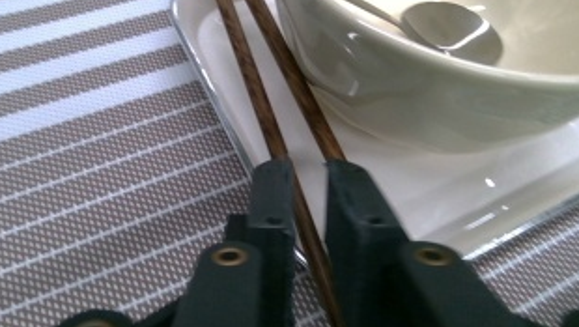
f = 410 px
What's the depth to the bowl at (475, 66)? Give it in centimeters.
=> 8.8
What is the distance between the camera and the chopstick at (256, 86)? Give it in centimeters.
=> 15.3
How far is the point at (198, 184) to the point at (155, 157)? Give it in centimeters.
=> 1.9
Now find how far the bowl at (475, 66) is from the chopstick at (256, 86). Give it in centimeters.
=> 8.4
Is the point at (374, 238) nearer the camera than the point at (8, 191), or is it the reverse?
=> point at (374, 238)
